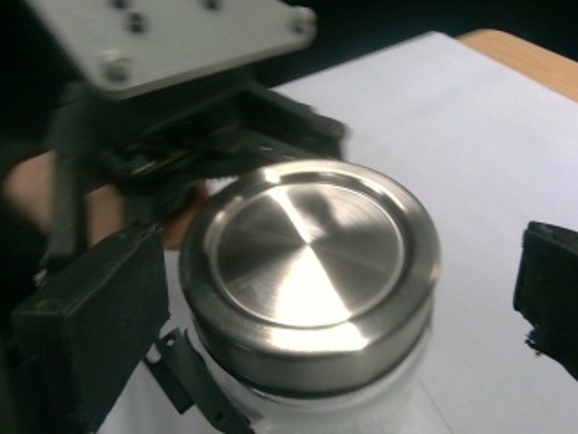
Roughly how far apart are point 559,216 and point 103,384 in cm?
33.6

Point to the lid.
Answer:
[311, 263]

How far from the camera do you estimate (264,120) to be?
186 millimetres

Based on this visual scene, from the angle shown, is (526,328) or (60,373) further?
(526,328)

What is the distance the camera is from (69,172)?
0.524 ft

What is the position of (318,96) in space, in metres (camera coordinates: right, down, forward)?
(0.037, -0.147, 0.479)

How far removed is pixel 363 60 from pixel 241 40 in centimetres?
42.6

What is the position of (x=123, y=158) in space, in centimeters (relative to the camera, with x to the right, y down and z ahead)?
(-6.8, -2.4, 16.6)

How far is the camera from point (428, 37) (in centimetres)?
53.9

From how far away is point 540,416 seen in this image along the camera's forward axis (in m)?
0.210

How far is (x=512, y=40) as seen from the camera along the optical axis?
53.1 cm

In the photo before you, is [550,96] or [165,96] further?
[550,96]

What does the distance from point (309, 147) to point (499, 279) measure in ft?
0.592

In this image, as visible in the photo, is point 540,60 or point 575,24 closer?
point 540,60

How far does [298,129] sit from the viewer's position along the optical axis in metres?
0.185

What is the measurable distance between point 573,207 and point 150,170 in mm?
314

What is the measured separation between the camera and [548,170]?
332 millimetres

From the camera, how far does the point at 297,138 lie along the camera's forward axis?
7.35 inches
